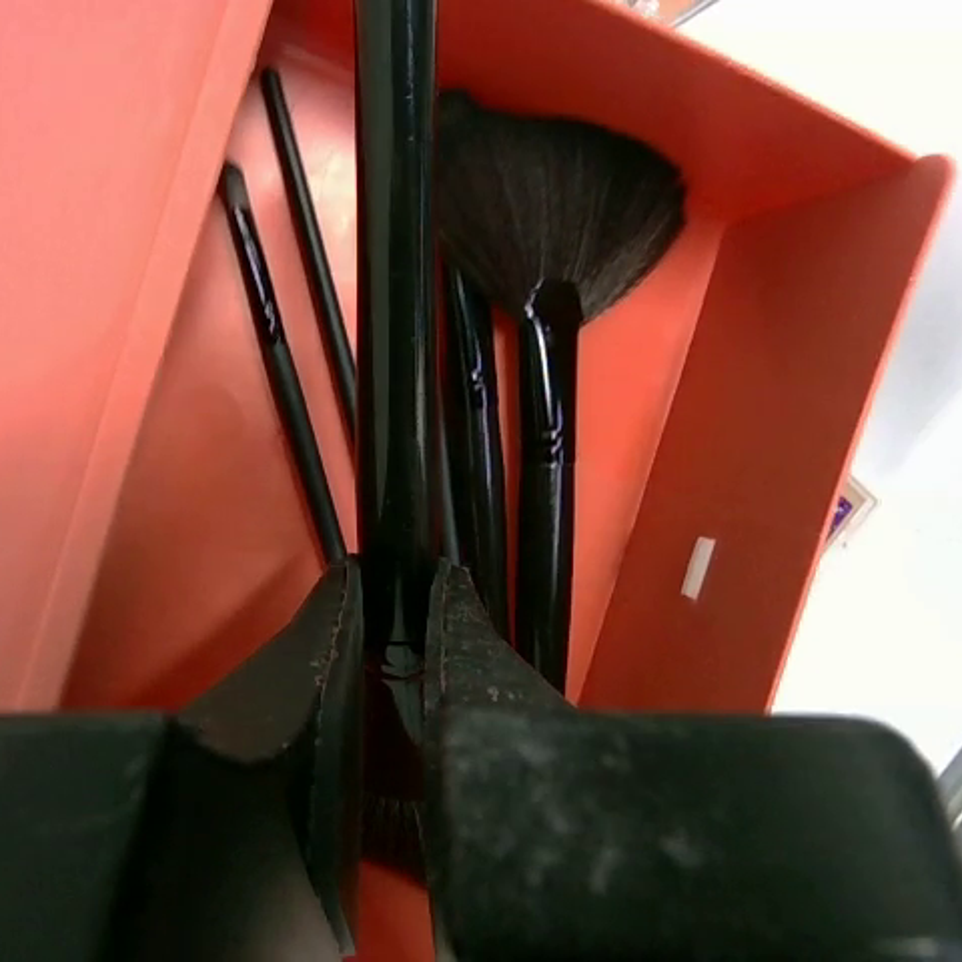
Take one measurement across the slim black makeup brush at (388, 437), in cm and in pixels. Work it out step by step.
Actual size ≈ 1.3 cm
Edges: (357, 438), (435, 437)
Apparent size = √((435 − 357)² + (438 − 437)²) = 78 px
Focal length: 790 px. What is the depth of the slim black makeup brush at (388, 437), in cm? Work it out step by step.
Depth = focal length × actual size / apparent size = 790 × 1.3 / 78 = 13.2 cm
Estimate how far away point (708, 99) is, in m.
0.15
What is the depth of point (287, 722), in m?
0.08
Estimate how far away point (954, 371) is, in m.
0.31
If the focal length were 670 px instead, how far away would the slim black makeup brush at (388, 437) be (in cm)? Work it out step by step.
Depth = focal length × actual size / apparent size = 670 × 1.3 / 78 = 11.2 cm
